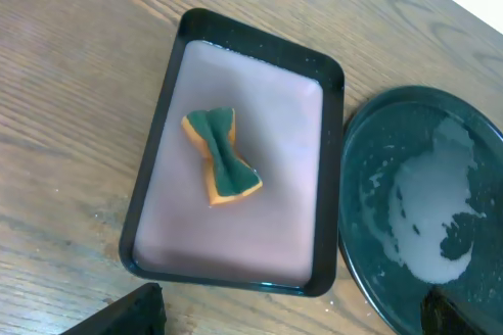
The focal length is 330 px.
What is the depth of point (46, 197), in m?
0.270
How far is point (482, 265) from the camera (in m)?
0.434
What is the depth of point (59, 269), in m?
0.260
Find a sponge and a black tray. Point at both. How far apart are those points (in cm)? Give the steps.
Sponge: at (233, 182), depth ≈ 30.7 cm
Black tray: at (206, 26), depth ≈ 35.2 cm
Offset across the image ≈ 17.2 cm
Depth offset = 35.2 - 30.7 = 4.5 cm
Distance = √(offset across the image² + depth offset²) = √(17.2² + 4.5²) = 17.8 cm
